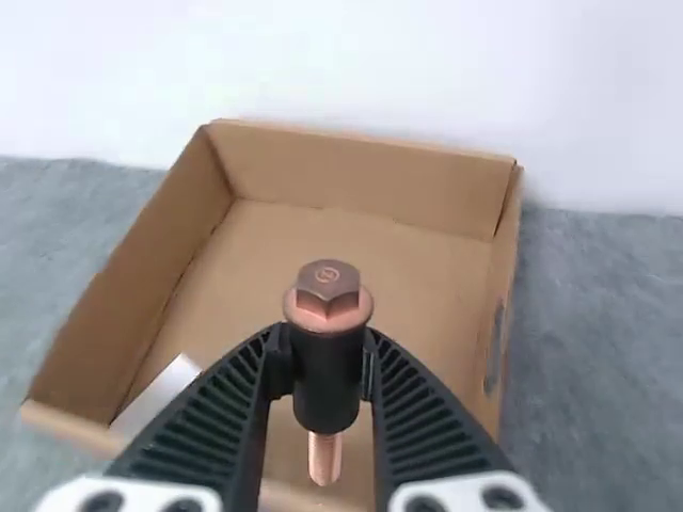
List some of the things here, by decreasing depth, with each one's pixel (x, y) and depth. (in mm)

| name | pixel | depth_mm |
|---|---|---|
| brown cardboard box | [208, 262] | 314 |
| white rectangular object | [181, 371] | 275 |

